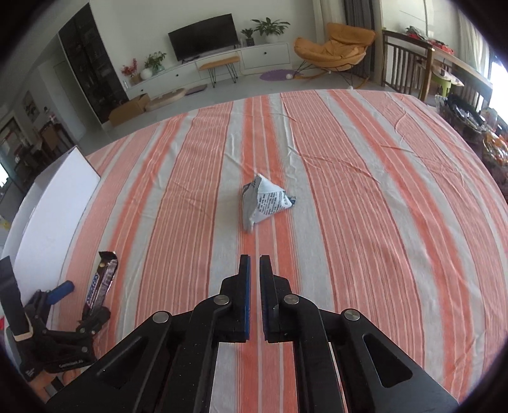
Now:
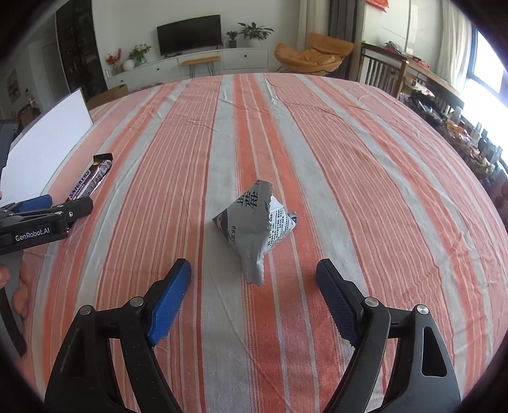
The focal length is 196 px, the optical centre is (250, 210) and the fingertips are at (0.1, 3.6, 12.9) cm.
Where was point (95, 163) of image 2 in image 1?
[101, 264]
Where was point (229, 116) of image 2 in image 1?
[234, 194]
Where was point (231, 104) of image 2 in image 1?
[238, 167]
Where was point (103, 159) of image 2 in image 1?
[108, 258]
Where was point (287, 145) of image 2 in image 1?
[299, 257]
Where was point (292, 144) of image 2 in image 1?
[305, 254]
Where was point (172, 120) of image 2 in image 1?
[172, 196]
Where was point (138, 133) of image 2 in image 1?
[139, 213]
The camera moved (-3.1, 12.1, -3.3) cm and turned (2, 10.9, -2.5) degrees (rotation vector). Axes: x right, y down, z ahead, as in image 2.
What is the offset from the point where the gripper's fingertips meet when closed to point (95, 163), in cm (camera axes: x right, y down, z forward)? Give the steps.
Same point in image 1: (101, 264)
Lens distortion: too large to triangulate
Depth by eye ≈ 17.6 cm
Right of the camera ≈ -18.7 cm
Down from the camera ≈ -5.6 cm
Offset = (right, down, depth) − fingertips = (-18.7, -5.6, 17.6) − (0.1, 3.6, 12.9) = (-18.8, -9.2, 4.7) cm
Is that point where the fingertips would close? no
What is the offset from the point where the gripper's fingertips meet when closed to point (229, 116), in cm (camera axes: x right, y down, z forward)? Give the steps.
Same point in image 1: (234, 194)
Lens distortion: too large to triangulate
Depth by eye ≈ 25.5 cm
Right of the camera ≈ -3.0 cm
Down from the camera ≈ -13.4 cm
Offset = (right, down, depth) − fingertips = (-3.0, -13.4, 25.5) − (0.1, 3.6, 12.9) = (-3.1, -17.0, 12.6) cm
Is that point where the fingertips would close? no
